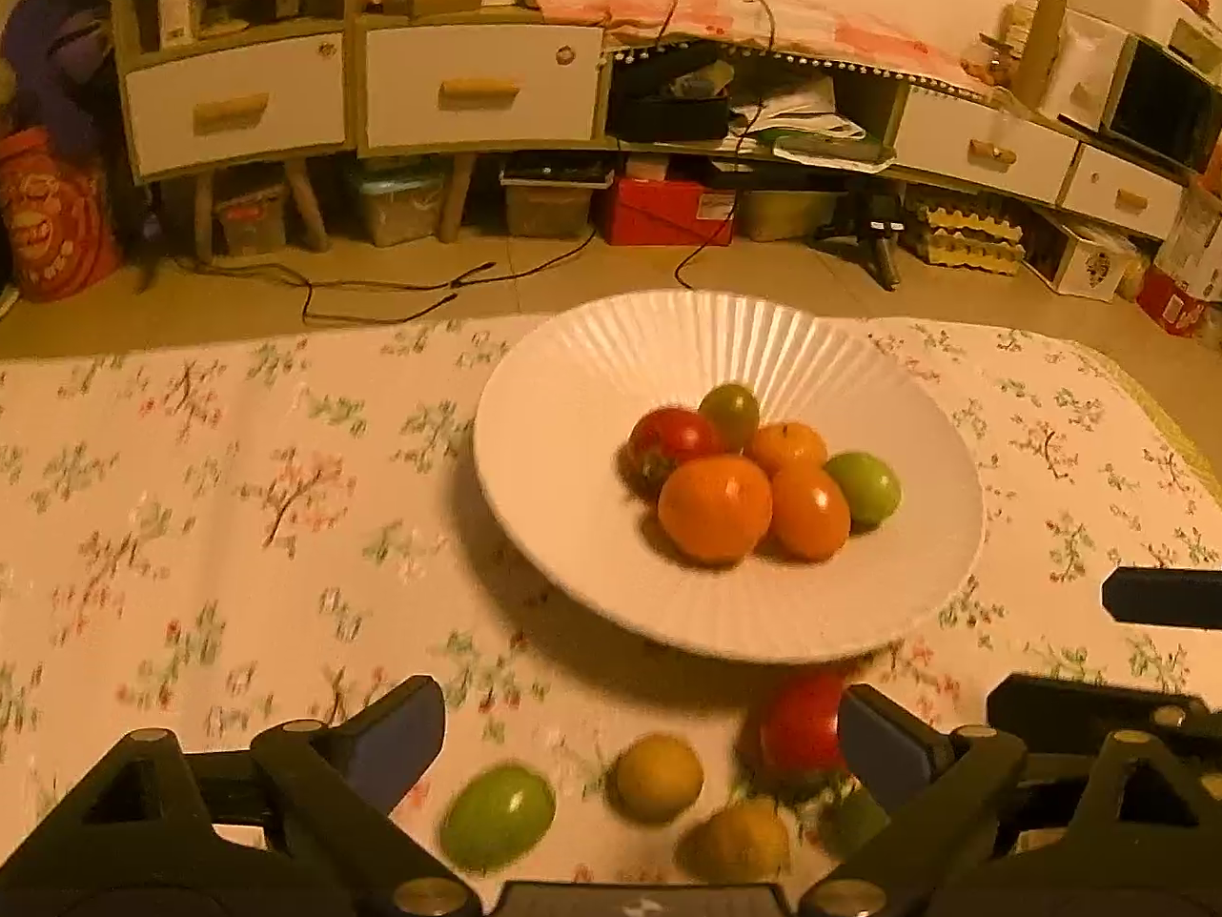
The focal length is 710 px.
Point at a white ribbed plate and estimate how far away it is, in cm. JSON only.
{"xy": [559, 406], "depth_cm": 30.2}
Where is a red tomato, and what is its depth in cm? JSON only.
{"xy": [797, 729], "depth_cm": 21.3}
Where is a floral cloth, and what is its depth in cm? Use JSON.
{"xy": [220, 543], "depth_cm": 25.8}
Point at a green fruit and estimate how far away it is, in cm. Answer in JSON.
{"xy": [500, 815], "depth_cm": 18.9}
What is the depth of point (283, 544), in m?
0.26
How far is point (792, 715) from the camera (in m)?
0.22
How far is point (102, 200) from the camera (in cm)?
91.1
